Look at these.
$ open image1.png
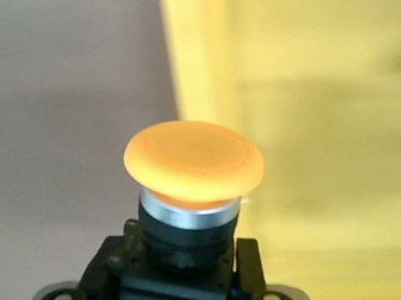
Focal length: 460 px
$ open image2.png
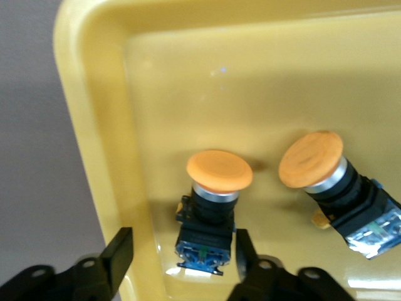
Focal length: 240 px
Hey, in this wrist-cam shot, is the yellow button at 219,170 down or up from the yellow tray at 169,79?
down
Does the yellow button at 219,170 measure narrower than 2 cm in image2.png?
no
